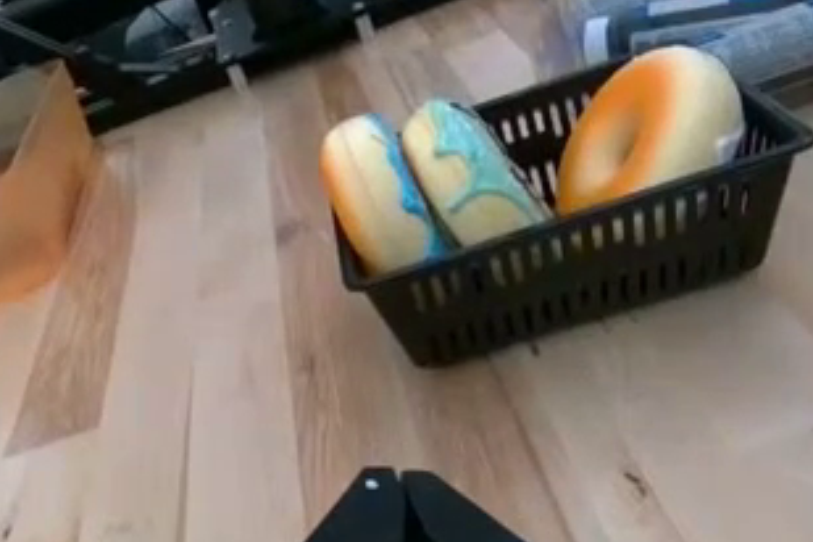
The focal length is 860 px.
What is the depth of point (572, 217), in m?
0.27
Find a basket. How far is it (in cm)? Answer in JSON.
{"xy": [624, 253], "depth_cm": 28.7}
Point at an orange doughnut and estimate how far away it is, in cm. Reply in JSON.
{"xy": [661, 127], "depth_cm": 29.0}
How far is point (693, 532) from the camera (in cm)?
23.2
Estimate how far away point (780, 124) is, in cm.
27.4
